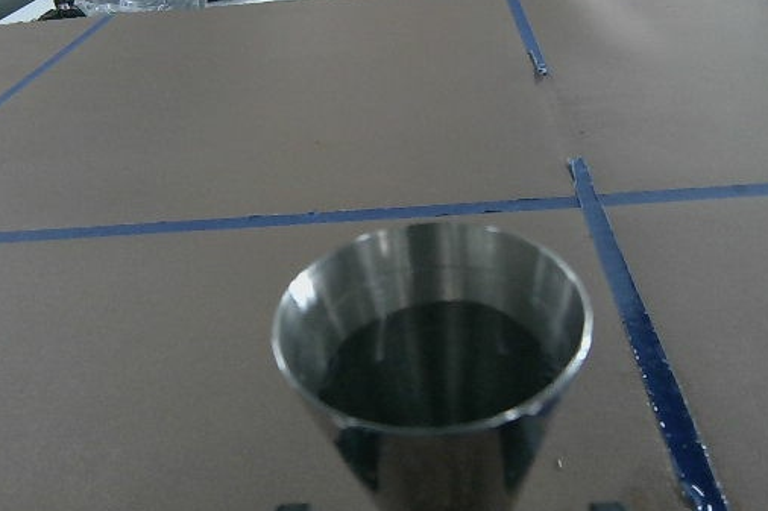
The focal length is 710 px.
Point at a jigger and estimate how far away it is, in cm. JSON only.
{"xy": [431, 341], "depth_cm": 13.0}
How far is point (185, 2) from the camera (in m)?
0.98
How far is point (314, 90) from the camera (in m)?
0.50
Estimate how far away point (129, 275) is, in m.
0.32
